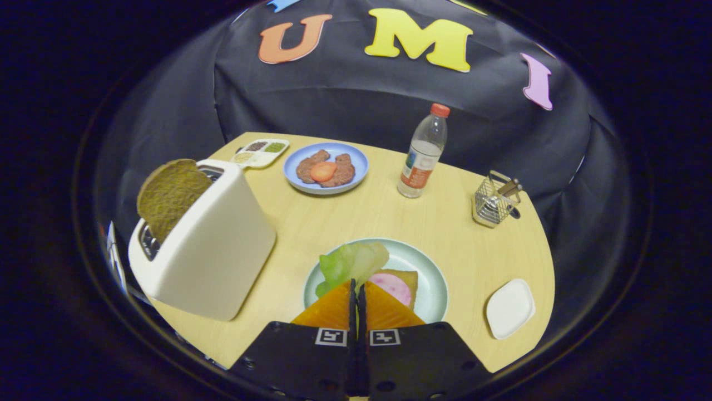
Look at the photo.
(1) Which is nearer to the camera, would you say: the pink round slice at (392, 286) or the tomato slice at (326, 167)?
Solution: The pink round slice.
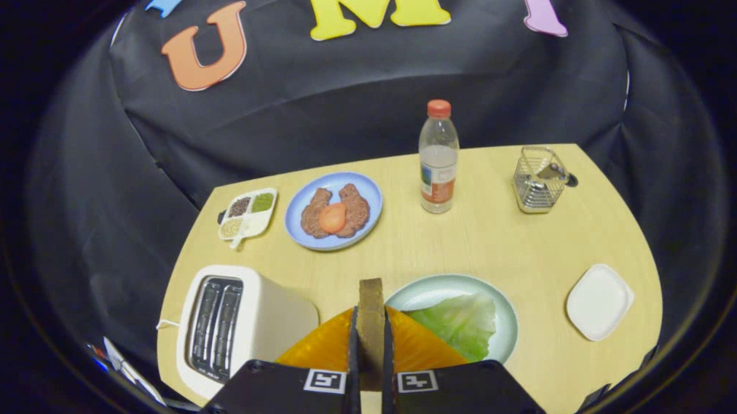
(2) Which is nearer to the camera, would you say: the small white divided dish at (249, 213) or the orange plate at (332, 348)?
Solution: The orange plate.
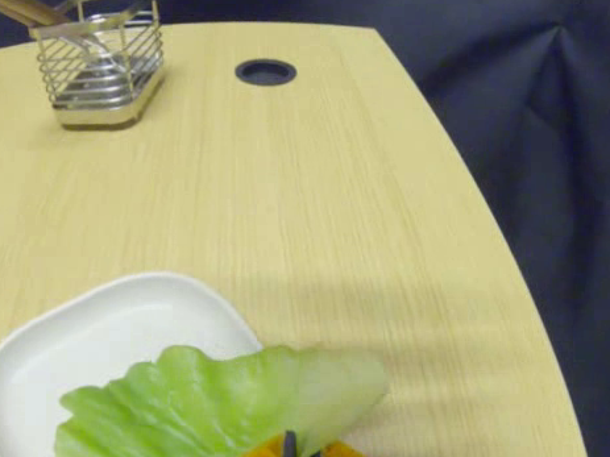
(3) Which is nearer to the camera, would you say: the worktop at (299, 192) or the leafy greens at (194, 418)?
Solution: The leafy greens.
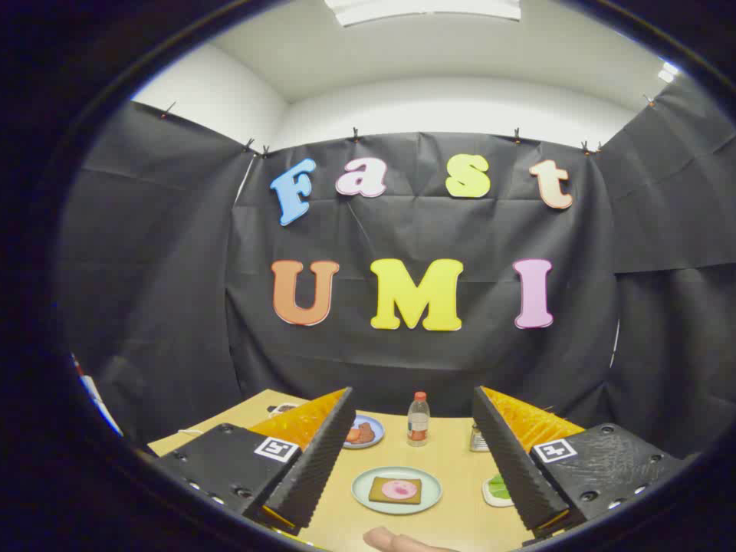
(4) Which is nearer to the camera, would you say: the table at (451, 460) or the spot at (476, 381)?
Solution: The table at (451, 460).
